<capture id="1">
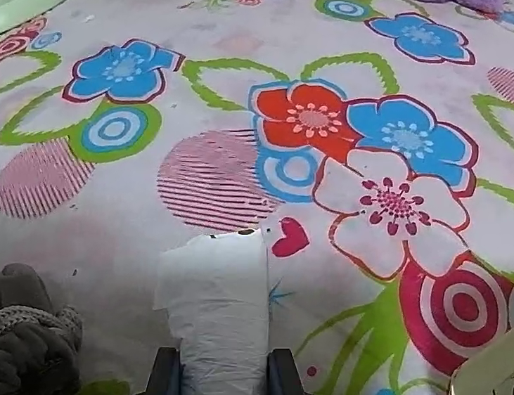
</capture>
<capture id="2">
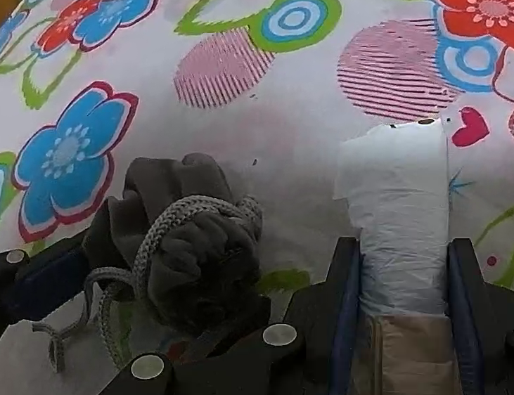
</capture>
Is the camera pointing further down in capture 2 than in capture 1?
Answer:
yes
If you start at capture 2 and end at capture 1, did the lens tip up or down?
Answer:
up
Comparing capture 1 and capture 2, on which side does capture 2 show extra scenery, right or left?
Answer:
left
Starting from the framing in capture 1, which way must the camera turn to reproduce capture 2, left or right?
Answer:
left
